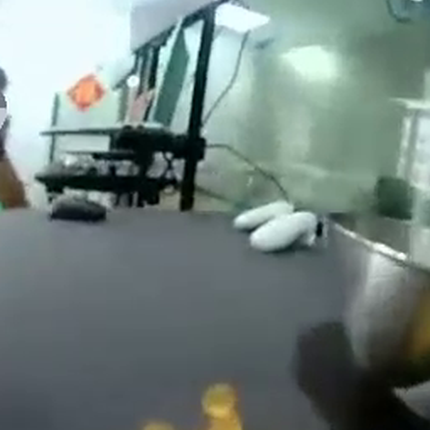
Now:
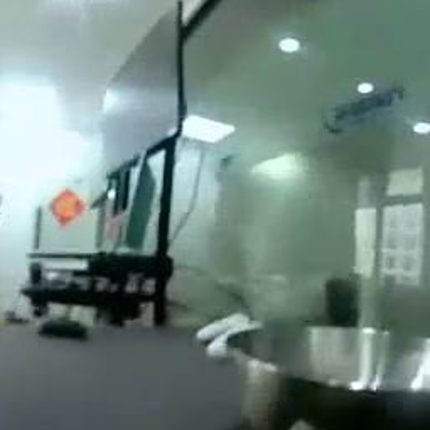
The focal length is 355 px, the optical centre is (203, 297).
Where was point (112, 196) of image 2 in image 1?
[136, 78]
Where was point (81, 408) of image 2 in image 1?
[100, 312]
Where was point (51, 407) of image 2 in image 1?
[60, 310]
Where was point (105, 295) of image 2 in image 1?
[127, 180]
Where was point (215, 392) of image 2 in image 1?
[264, 292]
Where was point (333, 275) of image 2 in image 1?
[380, 173]
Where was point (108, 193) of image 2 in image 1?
[132, 75]
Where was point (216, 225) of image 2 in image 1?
[251, 109]
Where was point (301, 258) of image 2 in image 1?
[347, 152]
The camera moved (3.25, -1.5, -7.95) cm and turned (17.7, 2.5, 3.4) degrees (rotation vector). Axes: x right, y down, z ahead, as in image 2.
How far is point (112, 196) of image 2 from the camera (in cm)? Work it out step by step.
Same point in image 1: (136, 78)
Lens distortion: too large to triangulate
Depth ≈ 129.7 cm
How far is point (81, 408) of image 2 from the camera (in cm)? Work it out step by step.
Same point in image 1: (100, 312)
Lens distortion: too large to triangulate
Depth ≈ 31.3 cm
